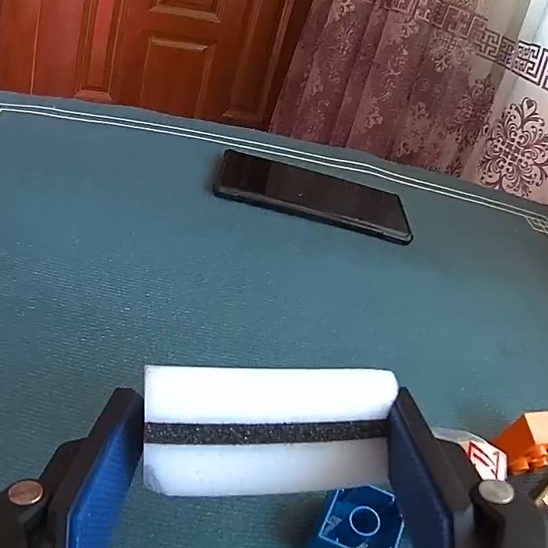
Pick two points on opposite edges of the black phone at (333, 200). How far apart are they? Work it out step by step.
Real size ≈ 16.7 cm
Endpoints: (216, 170), (407, 220)
Size in the image = √((407 - 216)² + (220 - 170)²) = 197 px
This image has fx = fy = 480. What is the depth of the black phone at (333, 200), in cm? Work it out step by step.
Distance from the camera = focal length · real size / size in the image = 480 · 16.7 / 197 = 40.7 cm
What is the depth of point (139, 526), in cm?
16.1
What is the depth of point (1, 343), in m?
0.209
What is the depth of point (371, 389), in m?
0.105
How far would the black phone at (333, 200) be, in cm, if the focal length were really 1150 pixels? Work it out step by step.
Distance from the camera = focal length · real size / size in the image = 1150 · 16.7 / 197 = 97.5 cm
